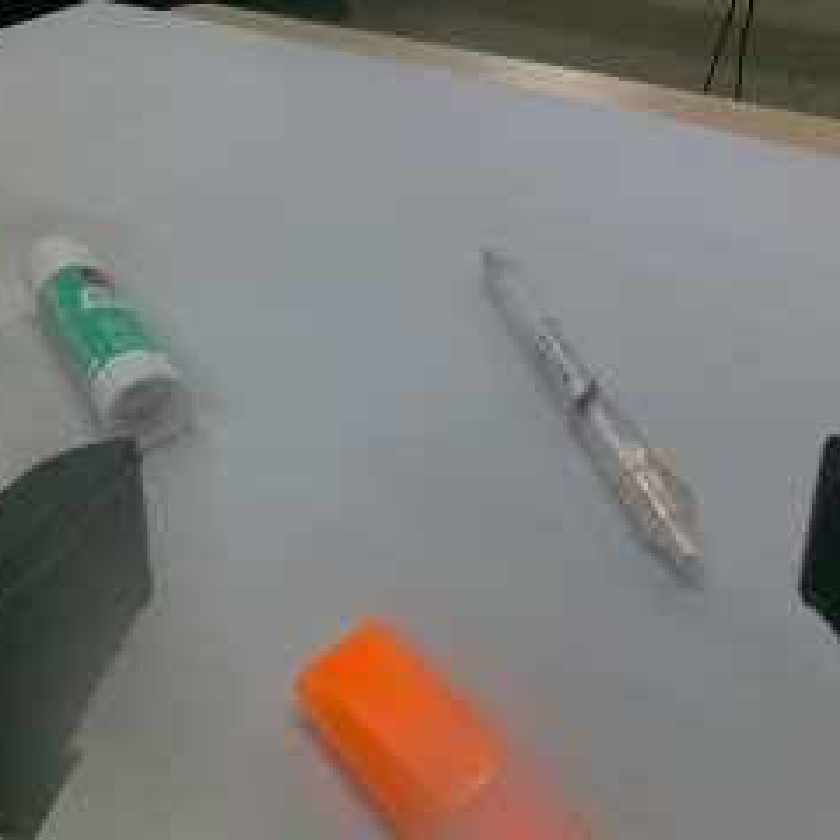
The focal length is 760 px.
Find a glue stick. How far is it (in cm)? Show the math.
Location: (124, 369)
Edges: (72, 358), (138, 319)
Apparent span = √((138 - 72)² + (358 - 319)²) = 77 px
Actual span ≈ 2.2 cm
Distance from the camera = focal length × actual span / apparent span = 760 × 2.2 / 77 = 21.7 cm
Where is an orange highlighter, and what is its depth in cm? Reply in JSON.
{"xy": [439, 768], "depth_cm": 13.5}
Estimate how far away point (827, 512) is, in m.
0.091
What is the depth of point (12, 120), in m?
0.415
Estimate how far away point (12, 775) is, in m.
0.065
